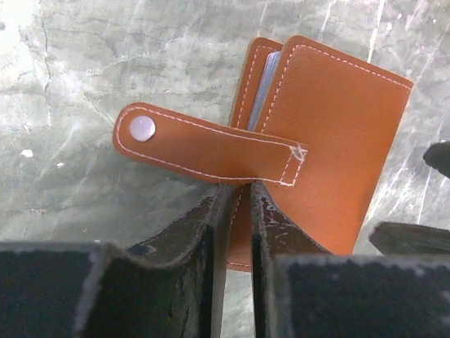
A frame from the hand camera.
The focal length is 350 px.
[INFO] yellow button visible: No
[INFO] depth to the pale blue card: 14.8 centimeters
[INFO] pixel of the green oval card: No green oval card visible
